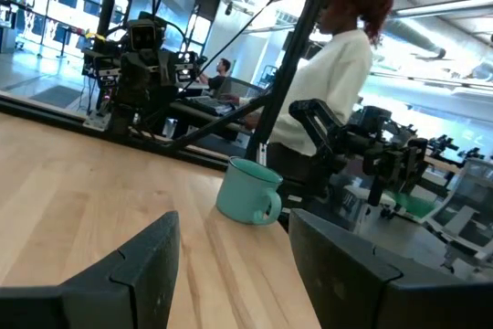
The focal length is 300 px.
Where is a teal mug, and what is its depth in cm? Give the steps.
Pixel: (248, 195)
Edge pixels: (222, 184), (280, 203)
Size in pixels = sqrt((280 - 222)**2 + (203 - 184)**2) = 61 px
Real size ~ 11.0 cm
Depth = focal length * real size / size in pixels = 300 * 11.0 / 61 = 54.1 cm
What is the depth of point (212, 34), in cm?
457.0
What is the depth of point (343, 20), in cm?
118.1
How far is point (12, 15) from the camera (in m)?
4.575
